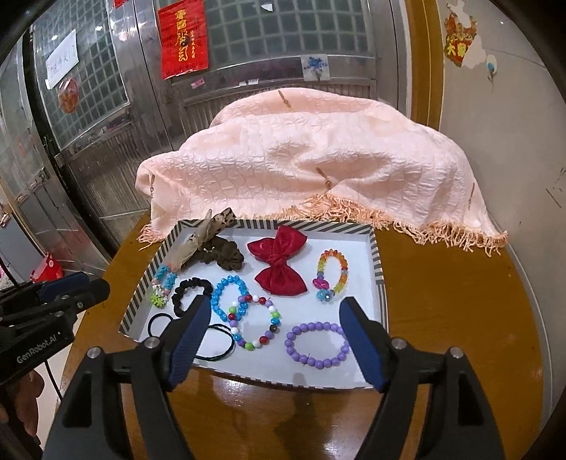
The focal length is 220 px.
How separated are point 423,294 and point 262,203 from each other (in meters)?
0.330

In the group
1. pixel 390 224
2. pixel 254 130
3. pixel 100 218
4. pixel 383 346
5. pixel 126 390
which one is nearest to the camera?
pixel 383 346

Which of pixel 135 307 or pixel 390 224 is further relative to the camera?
pixel 390 224

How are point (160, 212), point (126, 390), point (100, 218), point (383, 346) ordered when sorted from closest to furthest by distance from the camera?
point (383, 346) → point (126, 390) → point (160, 212) → point (100, 218)

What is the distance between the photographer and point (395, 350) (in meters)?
0.063

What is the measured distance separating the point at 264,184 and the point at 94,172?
3.237 feet

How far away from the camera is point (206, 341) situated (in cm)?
24.3

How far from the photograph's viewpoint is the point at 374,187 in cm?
34.5

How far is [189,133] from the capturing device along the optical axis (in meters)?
0.643

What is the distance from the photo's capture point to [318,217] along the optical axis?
37.4 cm

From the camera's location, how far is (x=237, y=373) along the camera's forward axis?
211 mm

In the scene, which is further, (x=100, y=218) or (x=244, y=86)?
(x=100, y=218)

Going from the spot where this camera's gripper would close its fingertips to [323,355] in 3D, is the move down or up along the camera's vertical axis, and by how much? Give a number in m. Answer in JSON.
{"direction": "down", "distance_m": 0.091}

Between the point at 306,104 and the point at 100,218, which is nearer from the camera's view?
the point at 306,104

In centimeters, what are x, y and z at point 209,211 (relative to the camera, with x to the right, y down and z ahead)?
(-9.3, -4.4, 30.4)

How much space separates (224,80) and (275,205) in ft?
1.479

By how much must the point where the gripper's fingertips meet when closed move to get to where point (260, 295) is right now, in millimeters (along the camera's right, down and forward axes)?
(-18, 35, 153)

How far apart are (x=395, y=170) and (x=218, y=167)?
31.4 centimetres

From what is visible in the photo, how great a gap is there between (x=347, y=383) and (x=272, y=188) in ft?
1.164

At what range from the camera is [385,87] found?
0.461 m

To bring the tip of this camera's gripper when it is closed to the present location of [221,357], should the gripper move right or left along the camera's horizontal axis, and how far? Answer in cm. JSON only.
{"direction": "left", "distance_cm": 6.3}

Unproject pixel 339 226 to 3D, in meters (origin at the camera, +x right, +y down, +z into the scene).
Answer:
(0.099, -0.023, 0.314)

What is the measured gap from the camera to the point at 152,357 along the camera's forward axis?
0.199ft

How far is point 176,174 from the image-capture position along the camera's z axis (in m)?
0.418

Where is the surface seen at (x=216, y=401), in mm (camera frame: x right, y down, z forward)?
(-64, 180, 189)

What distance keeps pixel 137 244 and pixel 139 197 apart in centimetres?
63.0

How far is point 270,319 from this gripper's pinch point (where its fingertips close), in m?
0.140
